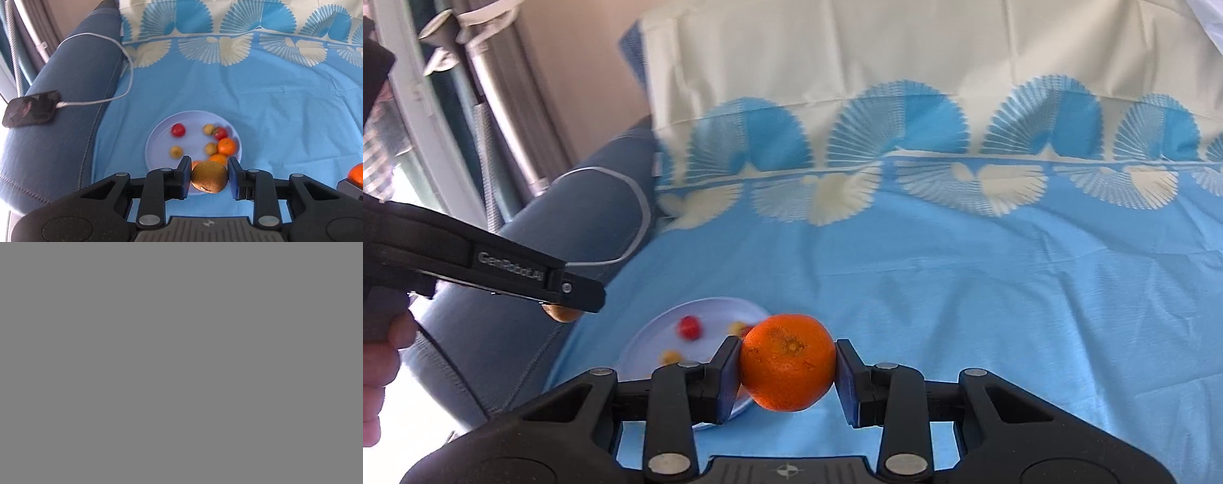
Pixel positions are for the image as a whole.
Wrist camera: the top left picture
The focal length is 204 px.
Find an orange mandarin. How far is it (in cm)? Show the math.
Pixel: (226, 145)
Opposite edges: (217, 144), (237, 148)
Span in the image = √((237 − 217)² + (148 − 144)²) = 20 px
Real span ≈ 4.0 cm
Distance = focal length × real span ÷ span in the image = 204 × 4.0 ÷ 20 = 40.8 cm
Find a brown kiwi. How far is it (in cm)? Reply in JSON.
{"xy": [209, 177], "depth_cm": 12.7}
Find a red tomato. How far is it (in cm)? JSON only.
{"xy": [178, 129], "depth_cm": 43.1}
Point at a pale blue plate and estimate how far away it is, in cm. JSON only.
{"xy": [159, 137], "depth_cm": 43.1}
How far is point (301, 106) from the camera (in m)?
0.488
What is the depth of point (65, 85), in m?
0.357
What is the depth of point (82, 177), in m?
0.339
